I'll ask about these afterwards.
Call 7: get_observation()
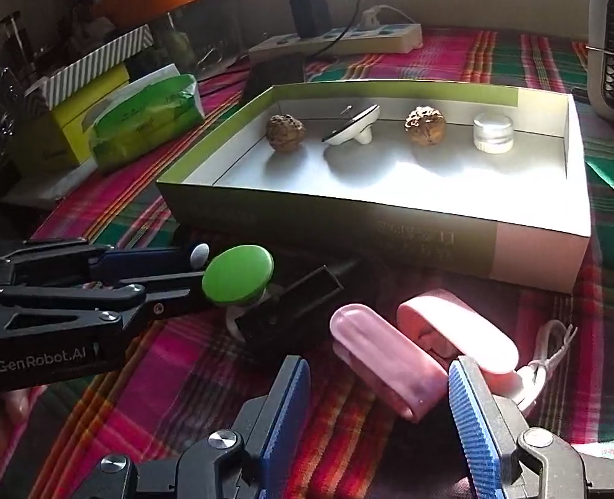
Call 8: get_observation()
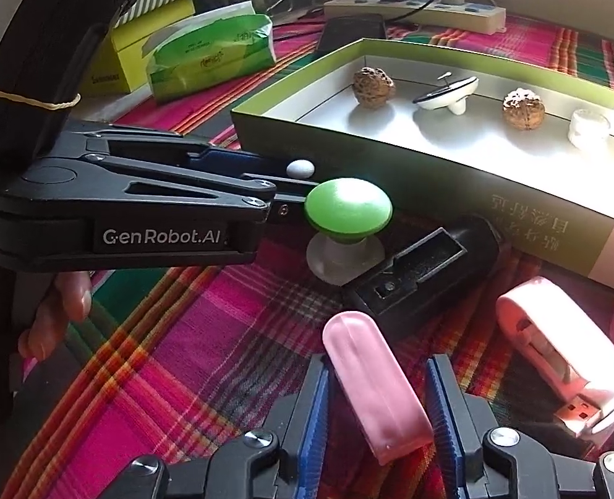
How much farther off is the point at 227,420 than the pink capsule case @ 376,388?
1.0 inches
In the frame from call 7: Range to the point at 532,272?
5.4 inches
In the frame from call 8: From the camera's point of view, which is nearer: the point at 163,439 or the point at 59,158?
the point at 59,158
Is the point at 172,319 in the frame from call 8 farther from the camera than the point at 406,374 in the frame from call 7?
yes
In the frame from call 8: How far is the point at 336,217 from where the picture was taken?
5.4 inches
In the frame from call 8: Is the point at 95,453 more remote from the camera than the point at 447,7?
no
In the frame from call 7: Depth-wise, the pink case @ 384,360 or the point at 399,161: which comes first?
the pink case @ 384,360
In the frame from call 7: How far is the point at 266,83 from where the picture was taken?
16.2 inches
